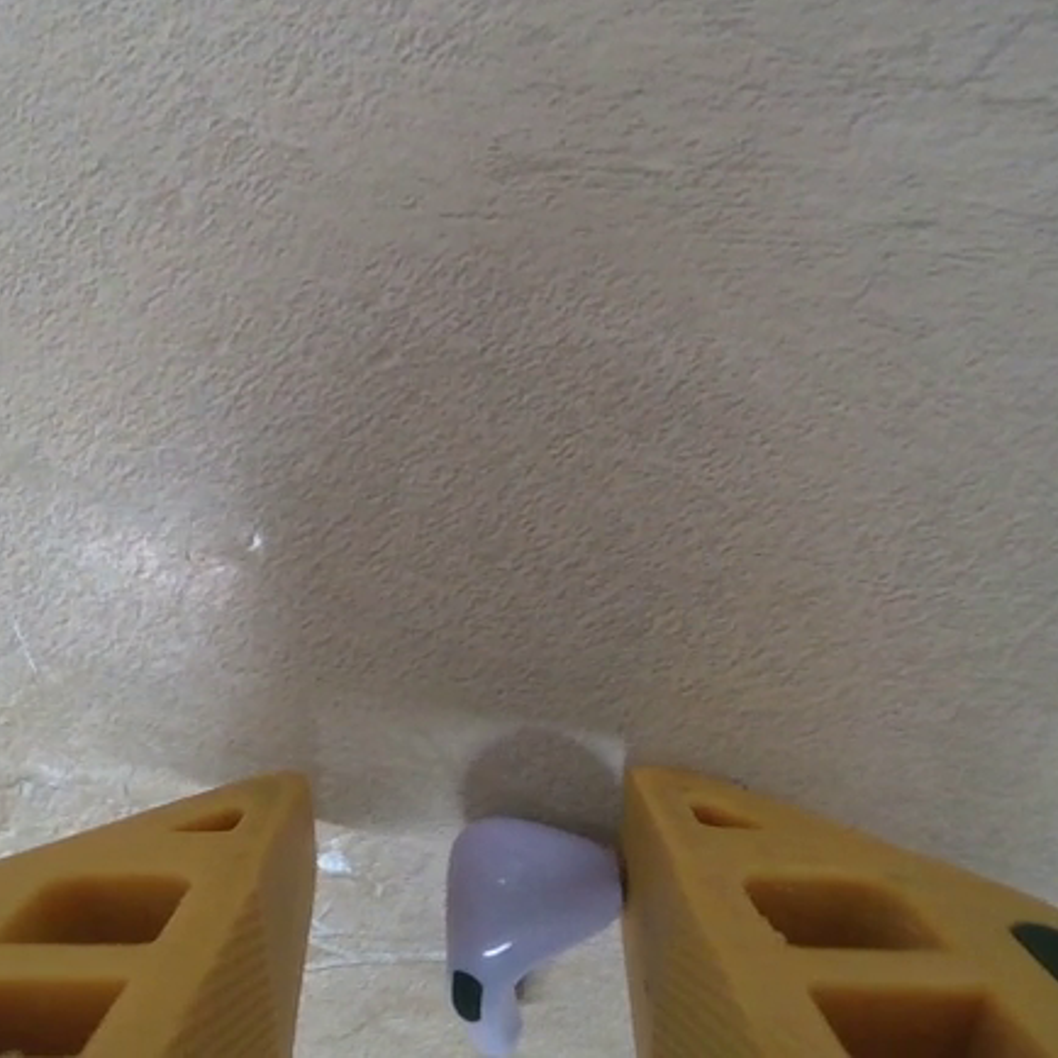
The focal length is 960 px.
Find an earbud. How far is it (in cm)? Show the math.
Position in the image: (530, 886)
Opposite edges: (447, 937), (588, 937)
Apparent span = 588 - 447 = 141 px
True span ≈ 1.3 cm
Distance from the camera = focal length · true span / apparent span = 960 · 1.3 / 141 = 8.9 cm
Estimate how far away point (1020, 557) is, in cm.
7.8
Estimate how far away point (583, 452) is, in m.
0.080
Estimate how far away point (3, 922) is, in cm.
6.4
